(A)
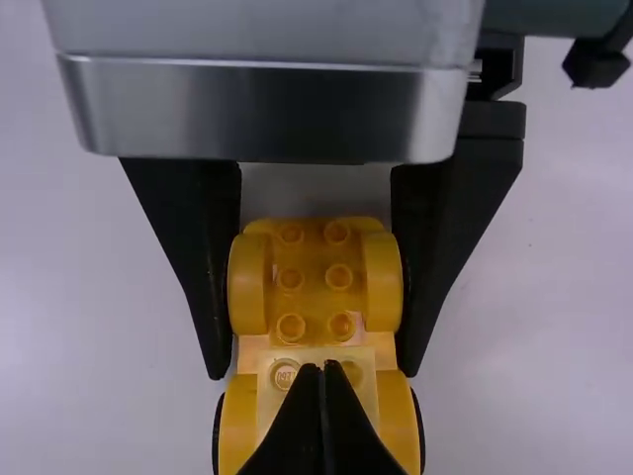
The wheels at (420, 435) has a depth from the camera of 11.3 centimetres.
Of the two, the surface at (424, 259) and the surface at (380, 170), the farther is the surface at (380, 170).
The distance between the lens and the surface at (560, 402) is 13.8 centimetres.
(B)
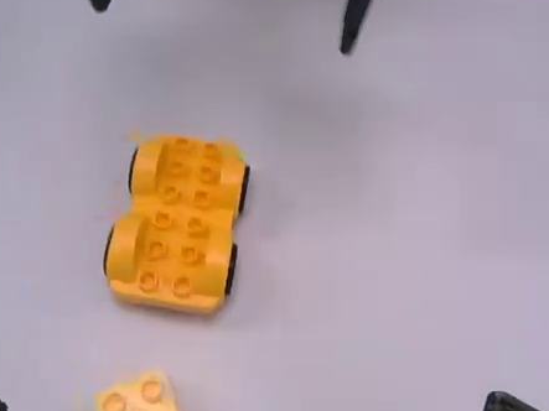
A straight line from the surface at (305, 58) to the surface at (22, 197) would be 20.5 centimetres long.
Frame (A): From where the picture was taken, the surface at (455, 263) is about 11.1 centimetres away.
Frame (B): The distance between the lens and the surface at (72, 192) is 26.0 centimetres.
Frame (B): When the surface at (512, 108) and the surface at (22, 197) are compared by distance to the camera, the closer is the surface at (22, 197).
